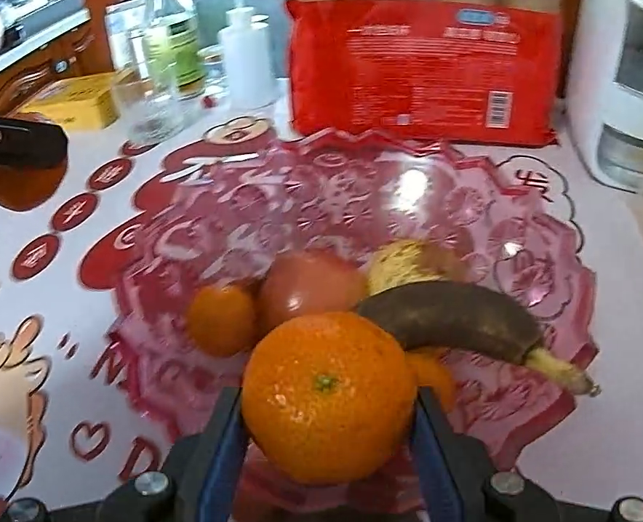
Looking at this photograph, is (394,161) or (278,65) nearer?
(394,161)

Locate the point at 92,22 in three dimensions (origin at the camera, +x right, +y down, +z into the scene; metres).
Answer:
(-0.394, -0.416, 0.613)

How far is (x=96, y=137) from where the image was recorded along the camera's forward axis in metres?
0.536

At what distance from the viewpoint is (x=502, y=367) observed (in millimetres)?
225

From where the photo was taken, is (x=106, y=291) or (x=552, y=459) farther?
(x=106, y=291)

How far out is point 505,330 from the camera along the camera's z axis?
7.57 inches

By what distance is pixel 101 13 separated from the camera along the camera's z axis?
1.962ft

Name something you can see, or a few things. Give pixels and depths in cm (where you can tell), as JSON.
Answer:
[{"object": "brown banana", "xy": [463, 326], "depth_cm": 19.6}, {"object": "tomato", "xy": [308, 282], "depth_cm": 23.8}, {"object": "yellowish fruit", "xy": [410, 262], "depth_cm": 24.6}, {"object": "pink glass bowl", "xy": [536, 247]}]

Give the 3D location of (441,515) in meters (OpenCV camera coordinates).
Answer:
(0.024, 0.052, 0.078)

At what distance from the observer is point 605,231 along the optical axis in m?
0.347

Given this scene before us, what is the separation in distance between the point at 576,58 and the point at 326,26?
276mm

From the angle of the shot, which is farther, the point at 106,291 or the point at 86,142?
the point at 86,142

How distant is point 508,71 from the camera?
386mm

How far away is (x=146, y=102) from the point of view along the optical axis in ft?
1.536

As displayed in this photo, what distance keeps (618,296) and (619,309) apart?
1.3 cm

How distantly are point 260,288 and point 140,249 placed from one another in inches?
3.20

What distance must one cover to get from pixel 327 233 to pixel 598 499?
26.5 cm

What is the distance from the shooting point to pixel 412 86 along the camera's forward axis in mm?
408
